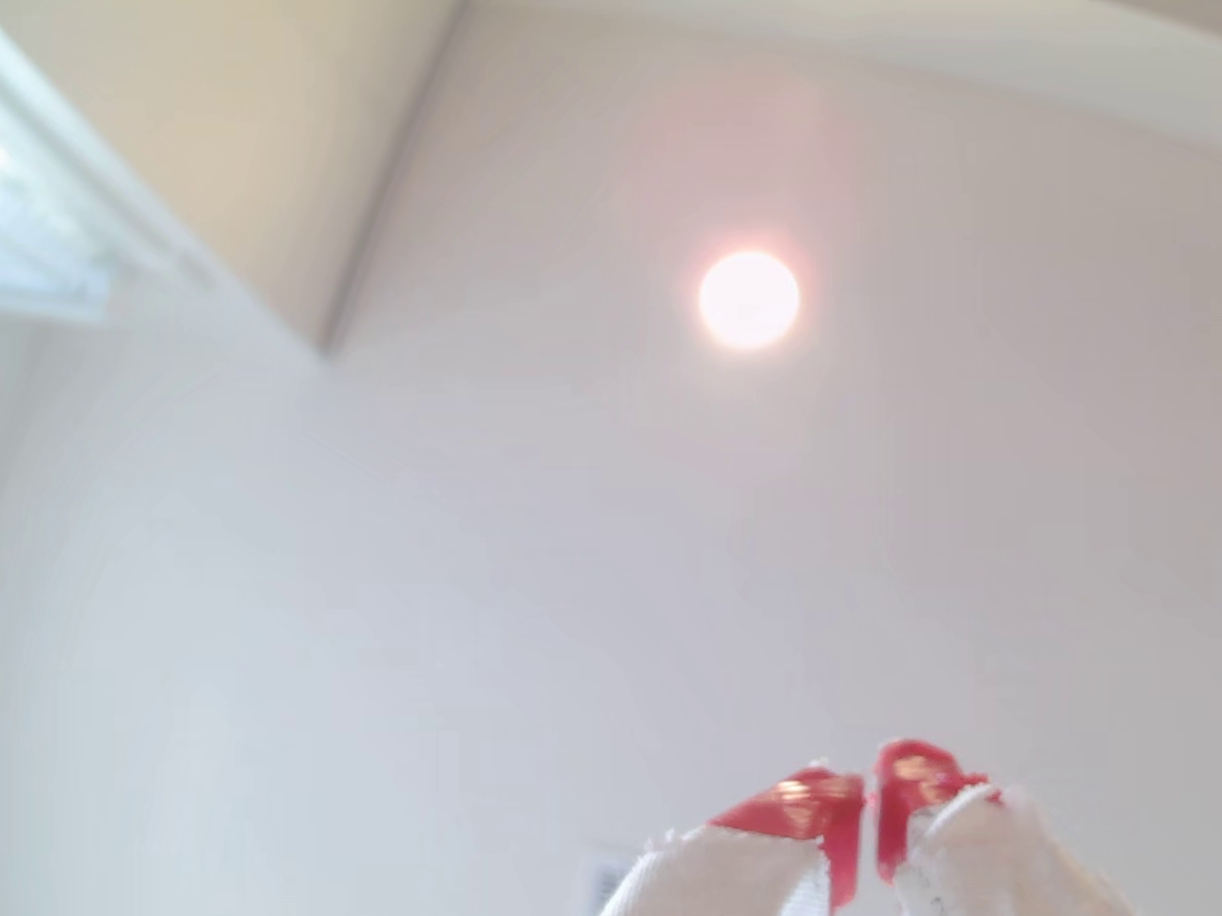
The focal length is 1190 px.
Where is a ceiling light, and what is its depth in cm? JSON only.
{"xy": [747, 299], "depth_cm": 77.2}
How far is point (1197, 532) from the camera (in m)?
0.74
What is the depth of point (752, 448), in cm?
76.0
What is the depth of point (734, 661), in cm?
74.3
